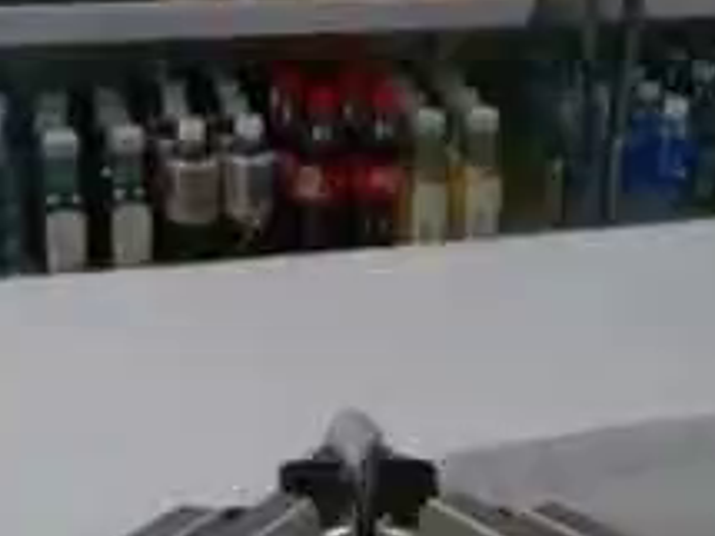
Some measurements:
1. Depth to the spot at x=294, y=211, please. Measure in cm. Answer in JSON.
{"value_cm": 131.1}
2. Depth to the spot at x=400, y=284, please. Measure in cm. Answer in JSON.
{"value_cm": 46.1}
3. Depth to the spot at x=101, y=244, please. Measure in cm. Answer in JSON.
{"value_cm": 125.9}
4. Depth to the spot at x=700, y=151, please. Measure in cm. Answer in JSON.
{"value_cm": 144.2}
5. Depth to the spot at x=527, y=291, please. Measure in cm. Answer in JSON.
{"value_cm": 46.6}
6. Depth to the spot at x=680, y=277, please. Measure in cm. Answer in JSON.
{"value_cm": 48.4}
